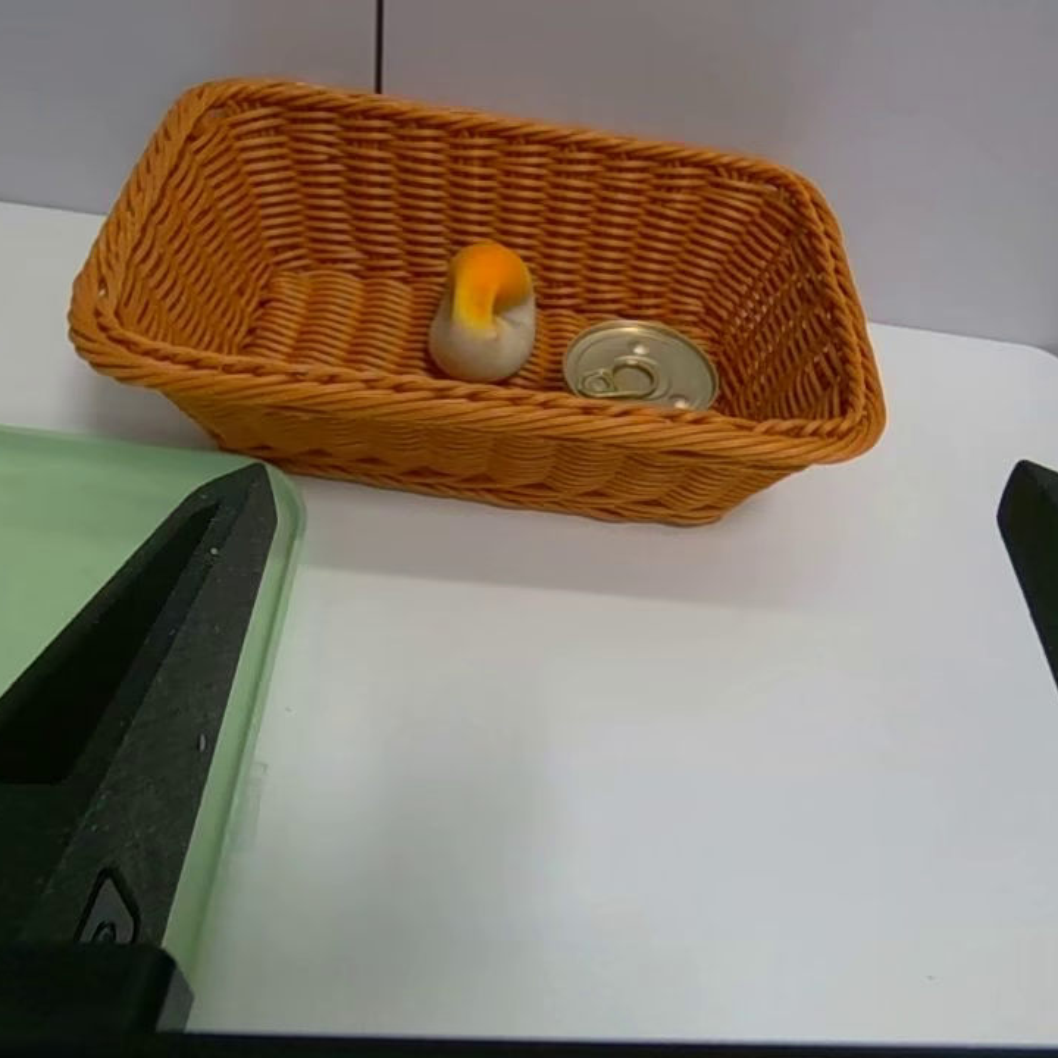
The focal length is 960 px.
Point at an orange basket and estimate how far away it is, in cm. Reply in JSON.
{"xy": [484, 426], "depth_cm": 32.9}
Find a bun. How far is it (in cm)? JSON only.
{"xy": [481, 310], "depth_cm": 41.2}
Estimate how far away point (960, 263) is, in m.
0.515
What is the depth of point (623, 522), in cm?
42.1
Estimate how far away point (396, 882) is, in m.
0.305
